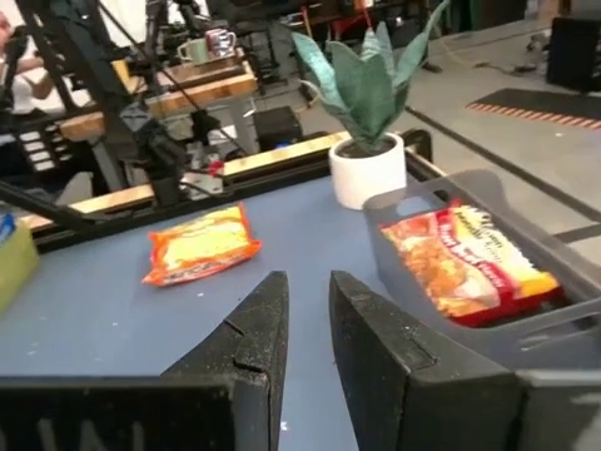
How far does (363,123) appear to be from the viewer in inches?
19.54

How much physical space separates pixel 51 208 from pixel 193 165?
22.2cm

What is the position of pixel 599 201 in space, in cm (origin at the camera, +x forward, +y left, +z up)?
(174.9, -123.8, 10.2)

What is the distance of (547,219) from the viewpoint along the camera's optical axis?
5.578 feet

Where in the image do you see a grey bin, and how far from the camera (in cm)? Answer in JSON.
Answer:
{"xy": [506, 288], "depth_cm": 32.7}

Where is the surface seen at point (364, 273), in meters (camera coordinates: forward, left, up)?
(0.429, -0.066, -0.050)

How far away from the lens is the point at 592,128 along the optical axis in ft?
7.61

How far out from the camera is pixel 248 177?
669mm

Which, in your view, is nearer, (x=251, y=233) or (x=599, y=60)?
(x=251, y=233)

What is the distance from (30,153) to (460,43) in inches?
185.35

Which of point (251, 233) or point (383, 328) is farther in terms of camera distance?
point (251, 233)

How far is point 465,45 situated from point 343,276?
5.26m

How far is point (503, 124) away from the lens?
263.5 centimetres

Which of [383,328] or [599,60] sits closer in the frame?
[383,328]

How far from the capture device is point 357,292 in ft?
0.30

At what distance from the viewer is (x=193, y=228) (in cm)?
51.5

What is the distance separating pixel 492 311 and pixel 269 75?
14.922 ft

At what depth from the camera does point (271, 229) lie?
542 millimetres
